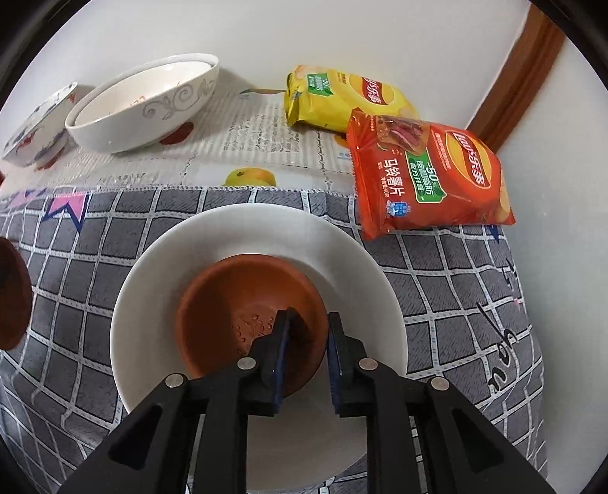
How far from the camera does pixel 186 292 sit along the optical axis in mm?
98

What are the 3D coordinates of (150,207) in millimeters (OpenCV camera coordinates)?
(-122, -32, 157)

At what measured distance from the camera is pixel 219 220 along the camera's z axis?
0.103 m

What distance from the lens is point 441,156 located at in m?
0.164

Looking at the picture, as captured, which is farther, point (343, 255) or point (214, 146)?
point (214, 146)

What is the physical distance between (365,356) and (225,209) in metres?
0.086

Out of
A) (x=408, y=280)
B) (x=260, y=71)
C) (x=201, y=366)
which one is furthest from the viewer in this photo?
(x=260, y=71)

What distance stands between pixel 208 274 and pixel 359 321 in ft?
0.241

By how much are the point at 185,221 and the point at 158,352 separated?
6.0cm

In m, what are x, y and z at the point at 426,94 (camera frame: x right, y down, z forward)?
(0.205, -0.262, 0.300)

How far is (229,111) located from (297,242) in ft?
0.756

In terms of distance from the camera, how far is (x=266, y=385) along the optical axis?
6.7 centimetres

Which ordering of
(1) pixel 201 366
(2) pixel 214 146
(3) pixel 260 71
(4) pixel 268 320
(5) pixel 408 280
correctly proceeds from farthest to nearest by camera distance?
1. (3) pixel 260 71
2. (2) pixel 214 146
3. (5) pixel 408 280
4. (4) pixel 268 320
5. (1) pixel 201 366

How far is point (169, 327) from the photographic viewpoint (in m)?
0.092

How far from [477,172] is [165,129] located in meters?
0.296

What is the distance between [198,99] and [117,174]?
107 mm

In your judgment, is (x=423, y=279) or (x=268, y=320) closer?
(x=268, y=320)

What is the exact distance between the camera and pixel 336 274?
0.112 metres

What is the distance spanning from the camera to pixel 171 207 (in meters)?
0.158

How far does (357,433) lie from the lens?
7.1 cm

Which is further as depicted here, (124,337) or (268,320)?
(268,320)

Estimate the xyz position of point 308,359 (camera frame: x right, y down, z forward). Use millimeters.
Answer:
(2, 49, 95)

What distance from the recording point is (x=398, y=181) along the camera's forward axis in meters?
0.151
